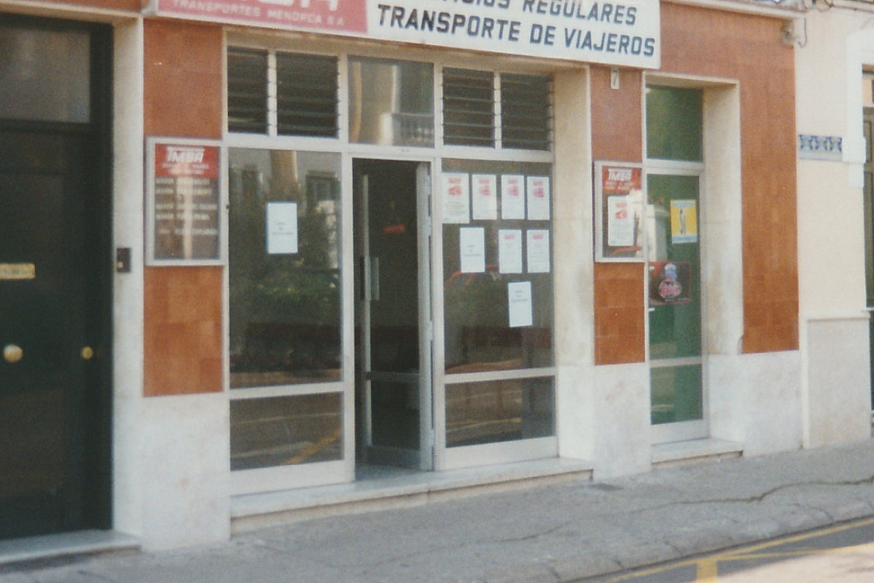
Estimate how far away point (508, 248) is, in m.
10.45
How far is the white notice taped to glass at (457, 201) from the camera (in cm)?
1009.4
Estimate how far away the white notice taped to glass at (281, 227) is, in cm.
905.5
